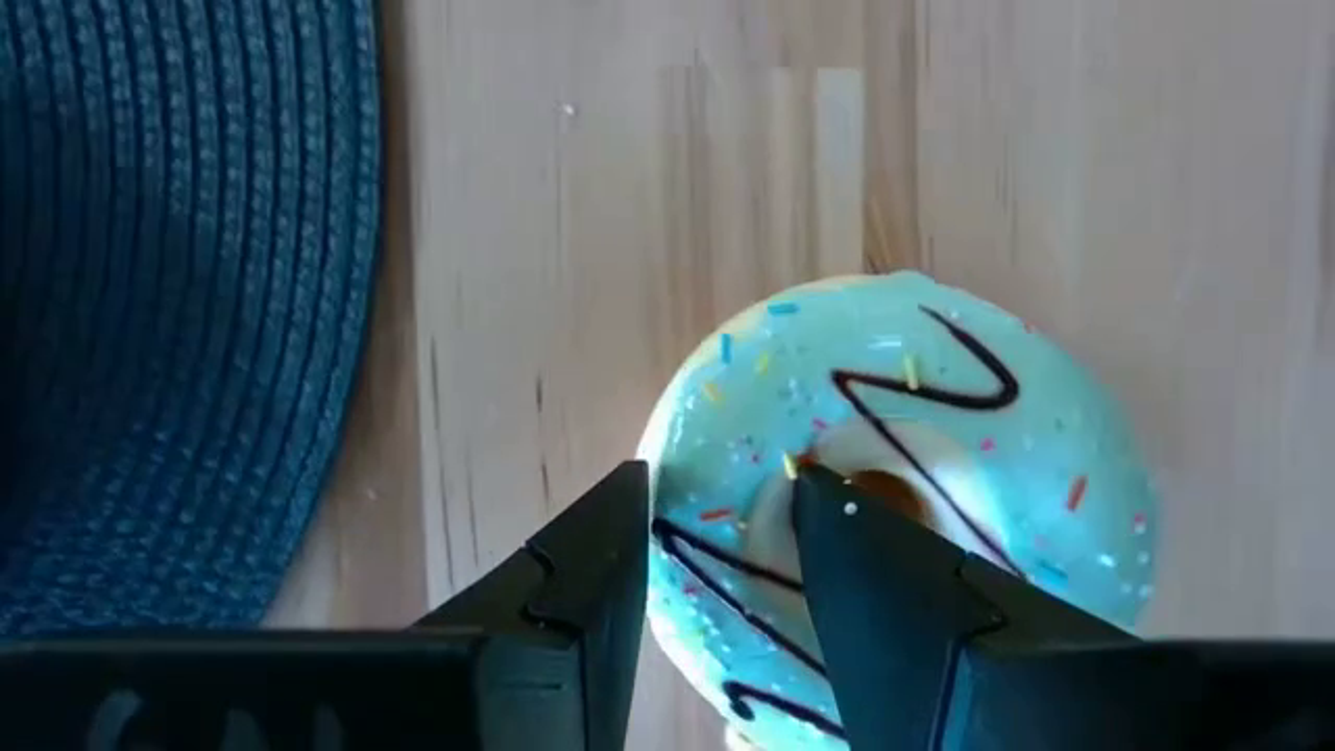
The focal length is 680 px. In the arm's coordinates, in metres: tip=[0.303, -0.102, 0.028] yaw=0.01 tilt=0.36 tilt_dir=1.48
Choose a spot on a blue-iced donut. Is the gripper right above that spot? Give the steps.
Blue-iced donut: pixel (879, 376)
Spot straight below the gripper: (735, 500)
Error right in the picture ≈ 0.020 m
Error up in the picture ≈ 0.020 m
Picture right, in the arm's axes = (cos(yaw), sin(yaw)) = (cos(0.01), sin(0.01)) = (1.000, 0.010)
Picture up, in the arm's axes = (-sin(yaw), cos(yaw)) = (-0.010, 1.000)
Move = error right × picture right + error up × picture up = 0.020 × (1.000, 0.010) + 0.020 × (-0.010, 1.000) = (0.020, 0.020) m
Target = tip + move = (0.303, -0.102) + (0.020, 0.020) = (0.323, -0.082) m
Distance to move = √(0.020² + 0.020²) = 0.028 m
Lined up (within 0.02 m)? 0.028 ≥ 0.02, so no
